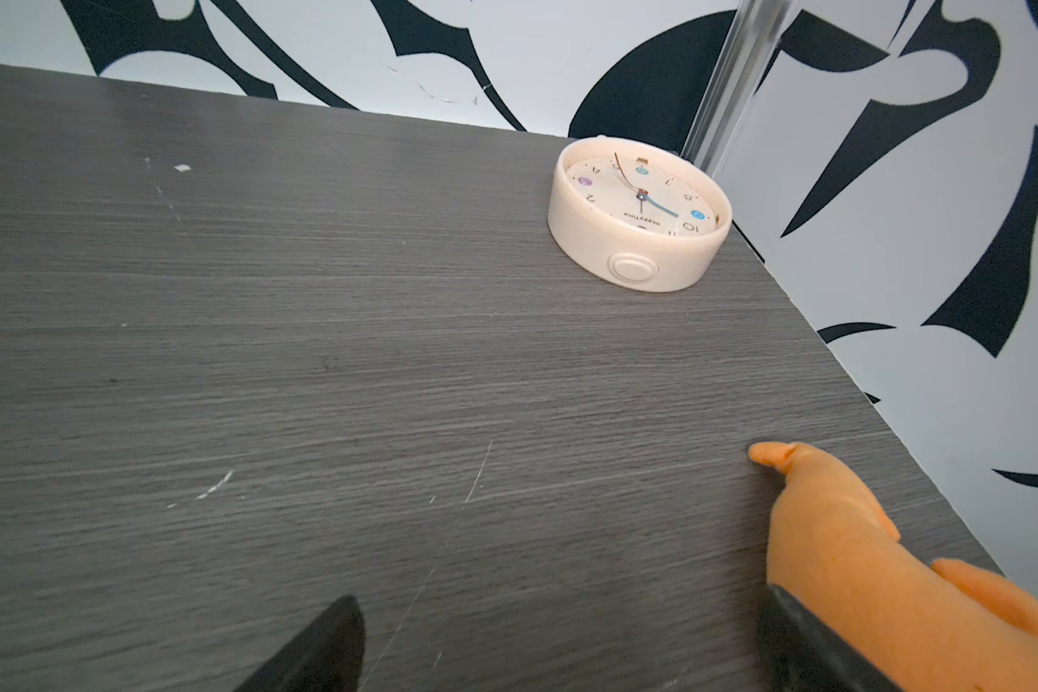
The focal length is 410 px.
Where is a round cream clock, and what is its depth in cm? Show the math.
Position in the image: (641, 217)
Opposite edges: (553, 183), (718, 248)
Size in pixels = sqrt((718 - 553)**2 + (248 - 183)**2) = 177 px
Actual size ~ 11.4 cm
Distance from the camera = focal length * actual size / size in pixels = 410 * 11.4 / 177 = 26.4 cm
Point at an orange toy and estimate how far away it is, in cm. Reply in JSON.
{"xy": [947, 627], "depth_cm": 11.2}
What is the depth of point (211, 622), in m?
0.124
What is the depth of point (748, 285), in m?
0.319
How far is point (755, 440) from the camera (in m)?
0.218
